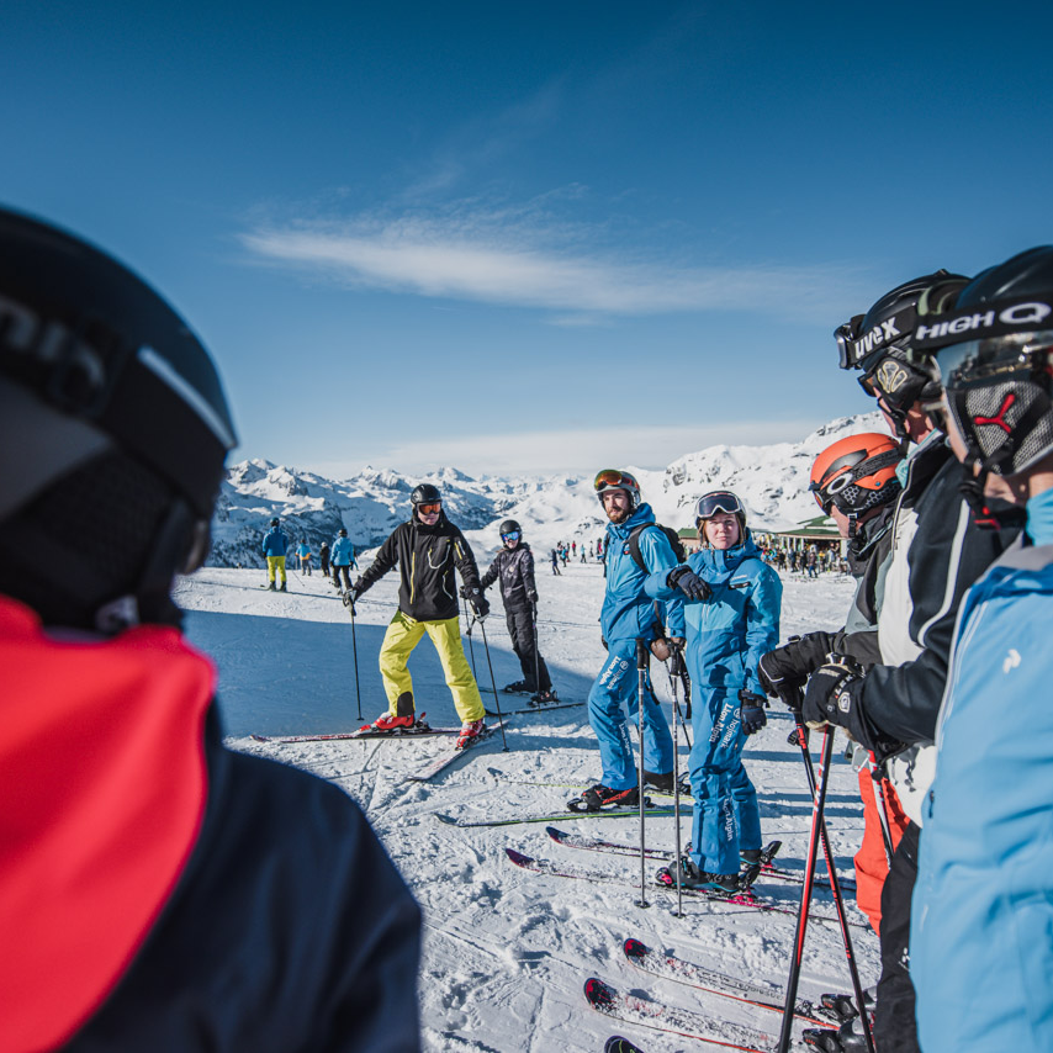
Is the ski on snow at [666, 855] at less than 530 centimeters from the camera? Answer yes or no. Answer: Yes.
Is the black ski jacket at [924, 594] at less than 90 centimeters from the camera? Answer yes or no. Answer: No.
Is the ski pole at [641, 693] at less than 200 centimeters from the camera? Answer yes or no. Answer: No.
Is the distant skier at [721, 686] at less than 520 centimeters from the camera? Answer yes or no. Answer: Yes.
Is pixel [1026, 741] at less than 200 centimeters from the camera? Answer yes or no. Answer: Yes.
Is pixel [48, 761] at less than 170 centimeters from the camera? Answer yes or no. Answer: Yes.
